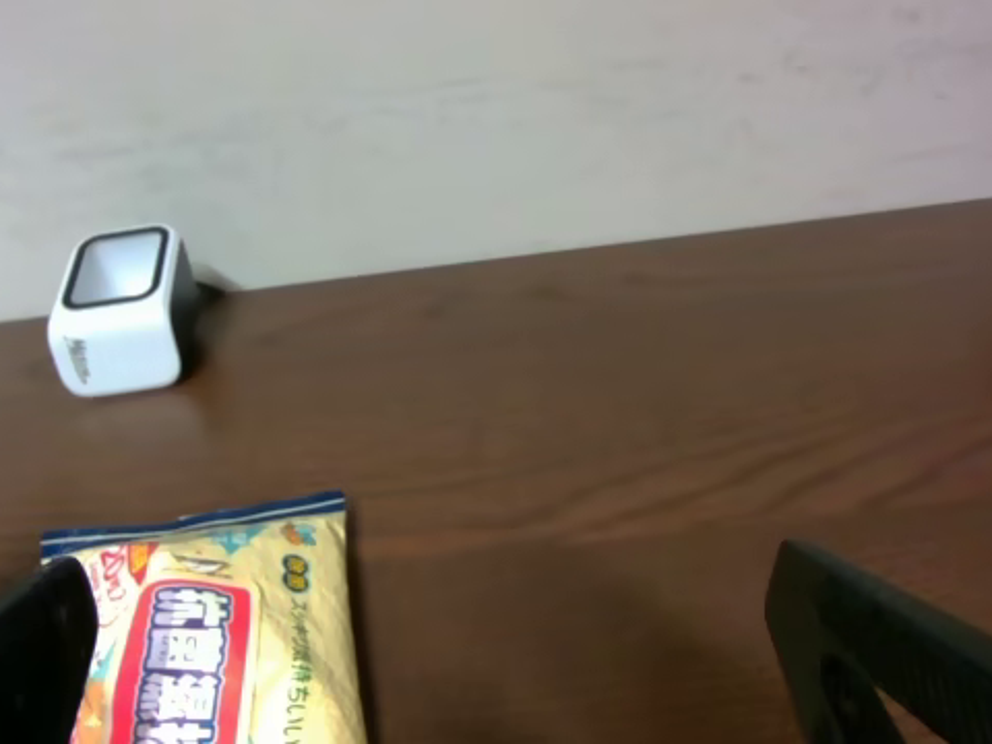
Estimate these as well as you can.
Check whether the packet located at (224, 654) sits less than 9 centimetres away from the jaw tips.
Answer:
No
